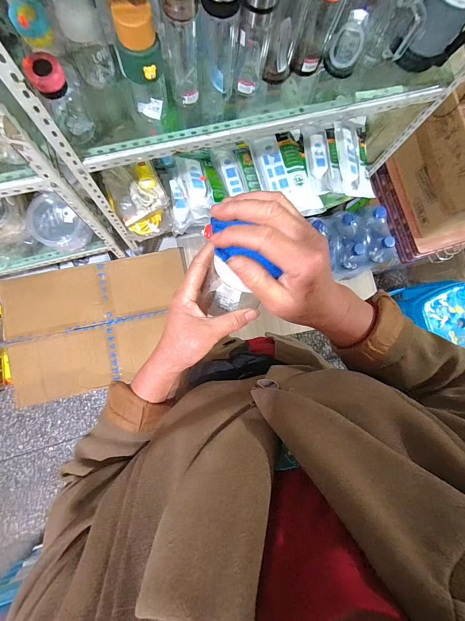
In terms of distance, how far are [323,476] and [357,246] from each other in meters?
0.860

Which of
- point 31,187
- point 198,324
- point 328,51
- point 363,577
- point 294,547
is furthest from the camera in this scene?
point 328,51

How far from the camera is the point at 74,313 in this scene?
3.210 ft

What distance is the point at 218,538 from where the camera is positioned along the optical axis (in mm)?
150

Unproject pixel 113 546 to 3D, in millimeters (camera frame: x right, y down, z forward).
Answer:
(-79, 156, 169)

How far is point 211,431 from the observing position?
8.78 inches

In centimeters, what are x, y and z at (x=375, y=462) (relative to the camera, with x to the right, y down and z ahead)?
(9.7, 10.4, 18.0)

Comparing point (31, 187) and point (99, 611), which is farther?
point (31, 187)

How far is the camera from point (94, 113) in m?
0.795

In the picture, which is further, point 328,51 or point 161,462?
point 328,51

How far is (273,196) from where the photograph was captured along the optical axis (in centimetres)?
23.1

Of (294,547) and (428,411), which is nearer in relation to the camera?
(294,547)

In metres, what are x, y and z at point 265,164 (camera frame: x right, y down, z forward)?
(0.102, -0.452, 0.880)

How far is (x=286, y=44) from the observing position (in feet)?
1.892

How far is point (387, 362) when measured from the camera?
27.5 centimetres

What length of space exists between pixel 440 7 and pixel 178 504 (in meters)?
0.904

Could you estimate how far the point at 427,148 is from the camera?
91.0 centimetres

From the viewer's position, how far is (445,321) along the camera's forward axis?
3.316 feet

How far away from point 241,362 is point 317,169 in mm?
840

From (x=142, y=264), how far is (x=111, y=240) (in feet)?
0.487

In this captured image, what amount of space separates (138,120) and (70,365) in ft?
2.674

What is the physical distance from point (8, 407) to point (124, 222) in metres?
1.083

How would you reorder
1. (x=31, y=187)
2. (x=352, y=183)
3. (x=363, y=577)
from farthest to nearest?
(x=352, y=183), (x=31, y=187), (x=363, y=577)
